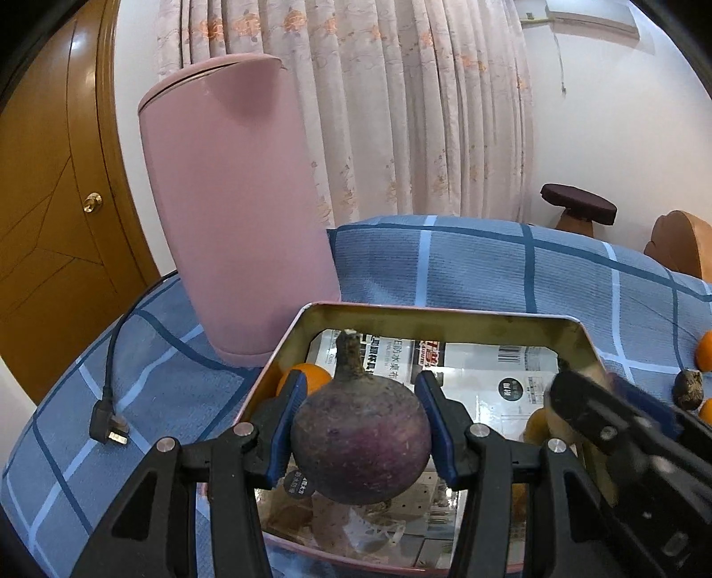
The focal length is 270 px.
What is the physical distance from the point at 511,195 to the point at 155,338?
2.243 metres

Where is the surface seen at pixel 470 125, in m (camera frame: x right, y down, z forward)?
(0.626, -1.013, 1.189)

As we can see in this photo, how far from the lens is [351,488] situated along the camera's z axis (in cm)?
6.9

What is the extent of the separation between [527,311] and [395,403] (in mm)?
189

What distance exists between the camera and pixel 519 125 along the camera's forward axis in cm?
144.1

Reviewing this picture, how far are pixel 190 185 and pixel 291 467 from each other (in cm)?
18.0

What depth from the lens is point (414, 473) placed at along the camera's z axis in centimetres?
7.4

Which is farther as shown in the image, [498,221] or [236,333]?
[498,221]

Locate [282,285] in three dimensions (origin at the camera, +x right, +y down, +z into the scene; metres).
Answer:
(-0.054, -0.015, 0.191)

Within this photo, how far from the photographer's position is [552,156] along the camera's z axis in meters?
1.639

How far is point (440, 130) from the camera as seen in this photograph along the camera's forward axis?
1.003 m

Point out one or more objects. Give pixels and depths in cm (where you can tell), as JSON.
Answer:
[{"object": "stalk", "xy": [361, 436], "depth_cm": 7.1}, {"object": "orange", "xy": [307, 374]}, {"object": "pink metal tin", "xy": [445, 314], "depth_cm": 17.5}, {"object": "tall pink kettle", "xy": [236, 200], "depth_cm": 14.7}]

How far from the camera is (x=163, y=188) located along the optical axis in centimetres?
13.3

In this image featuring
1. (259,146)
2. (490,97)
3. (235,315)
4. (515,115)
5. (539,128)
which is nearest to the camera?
(259,146)

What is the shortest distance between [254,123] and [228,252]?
0.278 feet

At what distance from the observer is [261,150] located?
140 millimetres

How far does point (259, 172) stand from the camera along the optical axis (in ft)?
0.479

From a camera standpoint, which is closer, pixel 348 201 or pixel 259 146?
pixel 259 146
